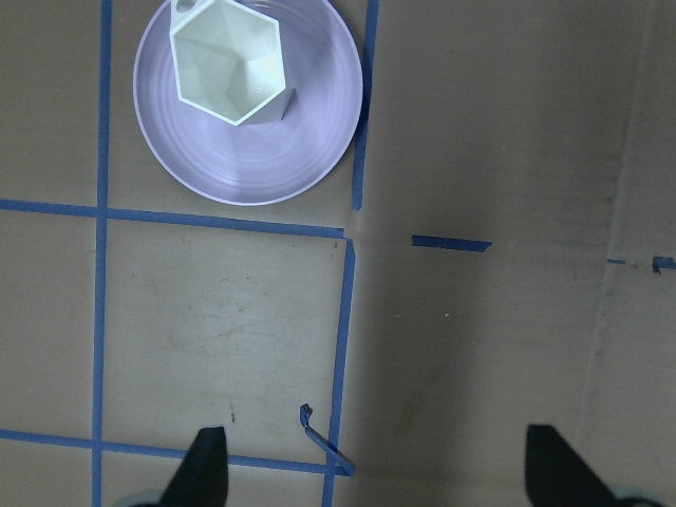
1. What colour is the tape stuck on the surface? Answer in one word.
Blue
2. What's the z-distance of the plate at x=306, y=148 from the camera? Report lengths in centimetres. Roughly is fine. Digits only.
44
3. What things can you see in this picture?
A pale hexagonal cup on a round plate, strips of tape on a brownish-grey surface, and two dark gripper fingers.
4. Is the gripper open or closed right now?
The gripper is open, with a wide gap between its two fingers.
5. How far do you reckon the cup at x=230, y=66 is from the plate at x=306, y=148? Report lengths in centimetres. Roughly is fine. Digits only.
10
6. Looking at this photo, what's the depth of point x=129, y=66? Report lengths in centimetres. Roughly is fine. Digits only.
45
